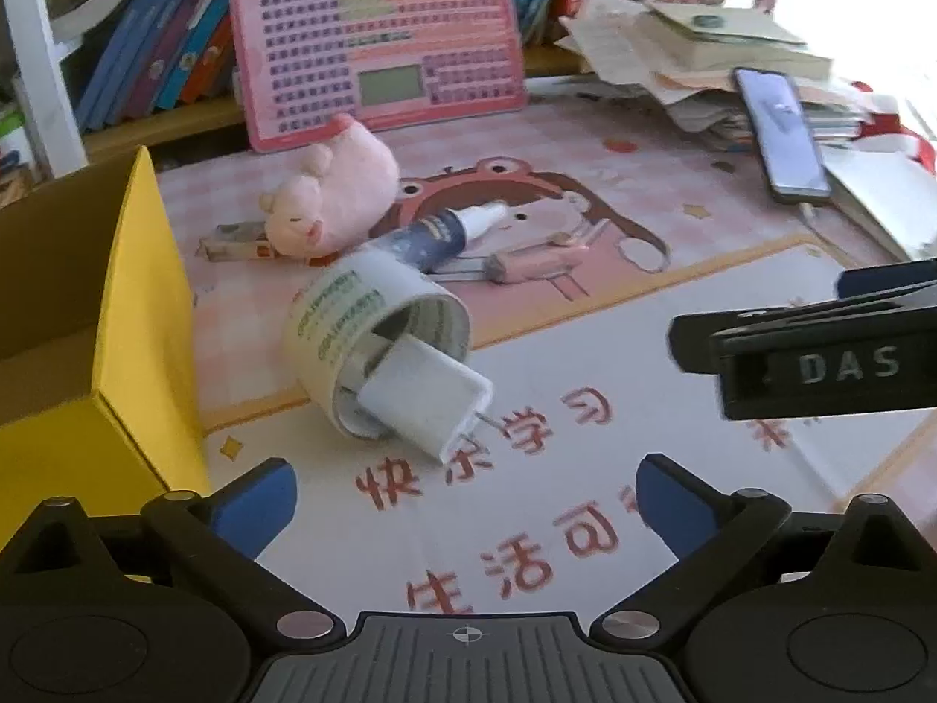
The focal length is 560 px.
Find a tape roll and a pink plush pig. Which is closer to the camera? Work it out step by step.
Tape roll: at (366, 293), depth ~ 23.5 cm
Pink plush pig: at (346, 188), depth ~ 36.6 cm
Depths: 23.5 < 36.6
Closer: tape roll
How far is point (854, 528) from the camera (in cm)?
7.2
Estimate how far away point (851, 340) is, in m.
0.084
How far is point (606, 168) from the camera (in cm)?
51.0
